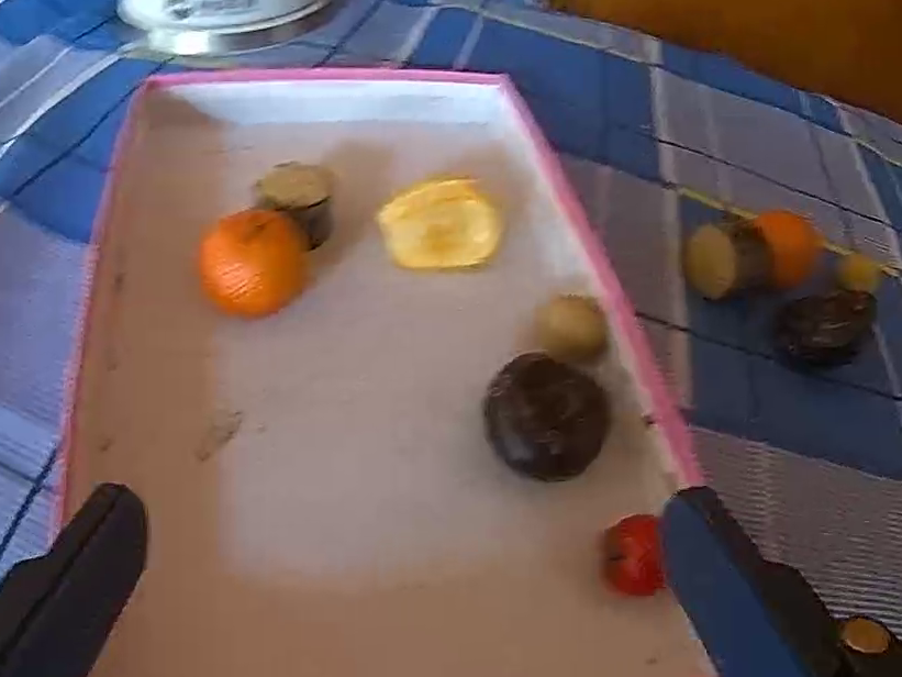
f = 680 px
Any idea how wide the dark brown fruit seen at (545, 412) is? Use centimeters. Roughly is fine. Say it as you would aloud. four centimetres
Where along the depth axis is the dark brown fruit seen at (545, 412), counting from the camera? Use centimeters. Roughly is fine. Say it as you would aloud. twenty-one centimetres
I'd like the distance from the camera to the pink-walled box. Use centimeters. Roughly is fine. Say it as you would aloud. nineteen centimetres
